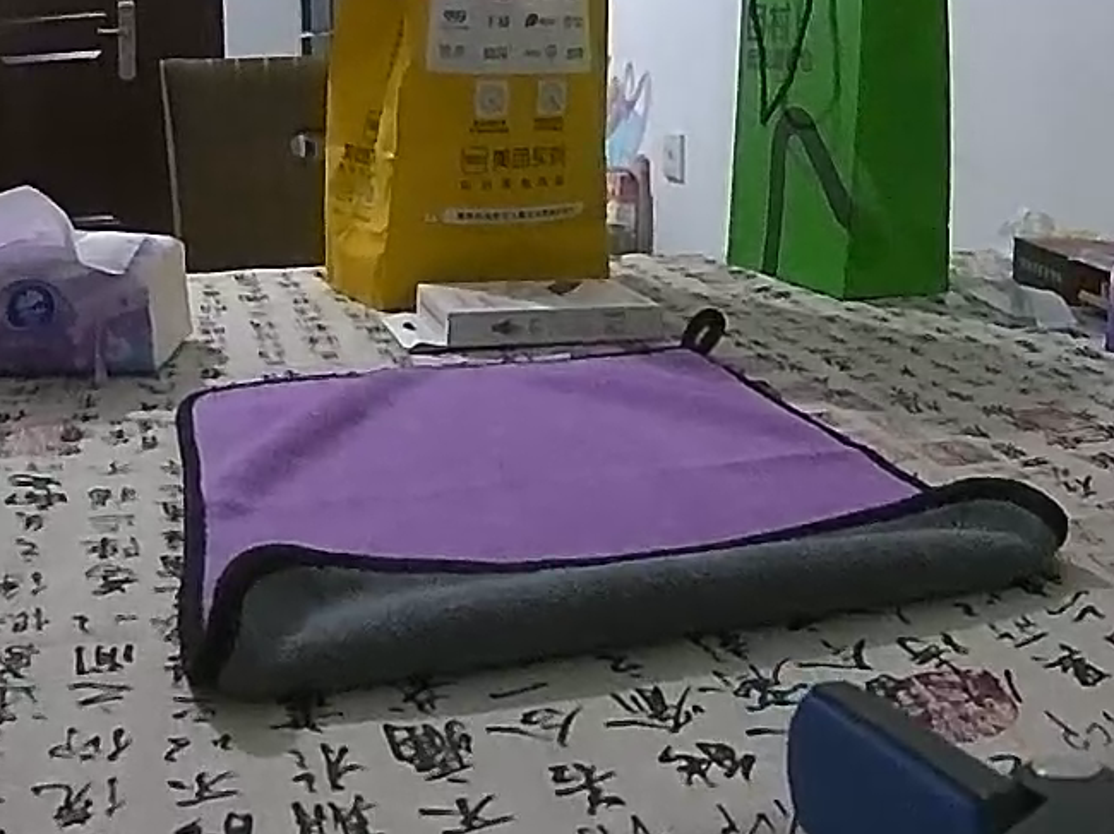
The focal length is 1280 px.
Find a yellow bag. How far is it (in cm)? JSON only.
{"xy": [470, 79], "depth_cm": 81.2}
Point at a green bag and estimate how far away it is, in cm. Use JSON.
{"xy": [847, 105], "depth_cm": 85.7}
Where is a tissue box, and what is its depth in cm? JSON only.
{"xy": [59, 302], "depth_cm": 68.7}
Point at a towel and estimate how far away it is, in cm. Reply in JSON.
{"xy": [564, 499], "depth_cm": 49.2}
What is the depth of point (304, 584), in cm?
37.3
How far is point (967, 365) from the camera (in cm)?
69.1
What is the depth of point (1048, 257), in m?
0.887
